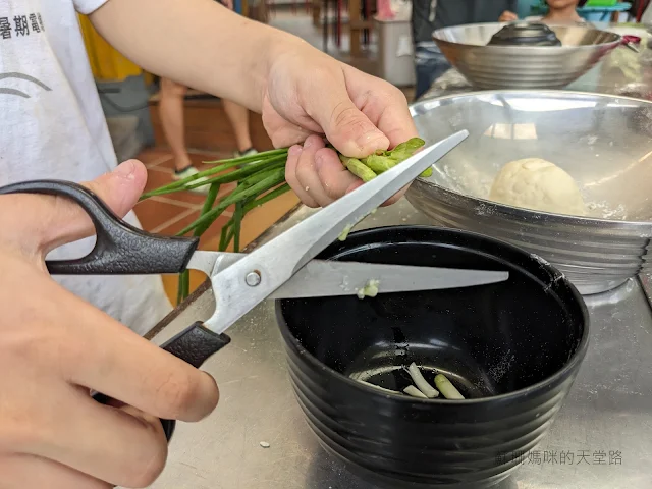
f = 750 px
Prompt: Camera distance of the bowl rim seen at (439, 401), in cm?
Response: 37.4 cm

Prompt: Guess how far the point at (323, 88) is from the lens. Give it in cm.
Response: 56.0 cm

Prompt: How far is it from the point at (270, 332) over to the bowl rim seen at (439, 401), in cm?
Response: 19.8 cm

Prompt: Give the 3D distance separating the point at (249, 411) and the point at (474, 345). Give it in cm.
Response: 15.9 cm

